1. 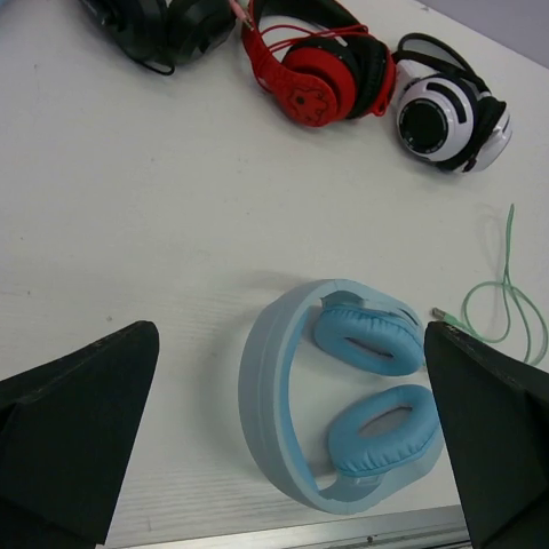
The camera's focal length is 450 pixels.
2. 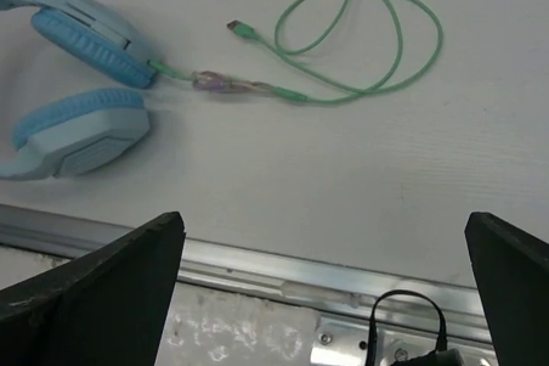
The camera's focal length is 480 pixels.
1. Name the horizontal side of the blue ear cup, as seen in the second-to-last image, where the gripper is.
Left.
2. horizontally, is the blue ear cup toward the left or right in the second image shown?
Left.
